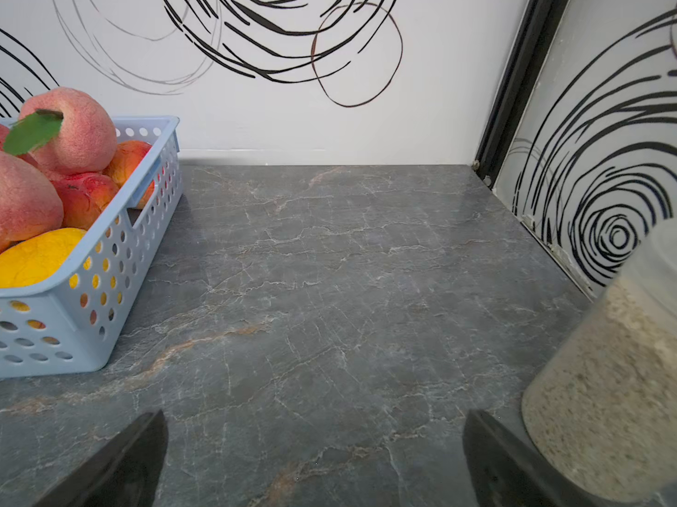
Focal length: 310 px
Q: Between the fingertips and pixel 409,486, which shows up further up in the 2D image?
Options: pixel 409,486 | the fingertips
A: the fingertips
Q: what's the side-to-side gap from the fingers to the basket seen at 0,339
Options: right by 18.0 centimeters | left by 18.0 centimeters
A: left by 18.0 centimeters
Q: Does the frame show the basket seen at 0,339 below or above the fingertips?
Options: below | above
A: above
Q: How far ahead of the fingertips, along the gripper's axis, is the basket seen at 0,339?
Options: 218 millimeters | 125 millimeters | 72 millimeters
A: 72 millimeters
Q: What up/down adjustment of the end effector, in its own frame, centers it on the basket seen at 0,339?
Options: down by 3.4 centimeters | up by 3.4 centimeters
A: down by 3.4 centimeters
